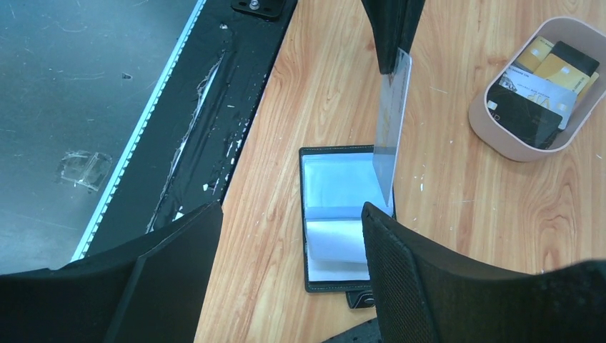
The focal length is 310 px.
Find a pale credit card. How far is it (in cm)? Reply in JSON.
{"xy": [546, 93], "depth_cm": 36.3}
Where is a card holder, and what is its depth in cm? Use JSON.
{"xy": [339, 184], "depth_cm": 33.9}
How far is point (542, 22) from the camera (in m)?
0.422
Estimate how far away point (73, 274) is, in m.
0.062
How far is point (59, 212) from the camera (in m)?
0.337
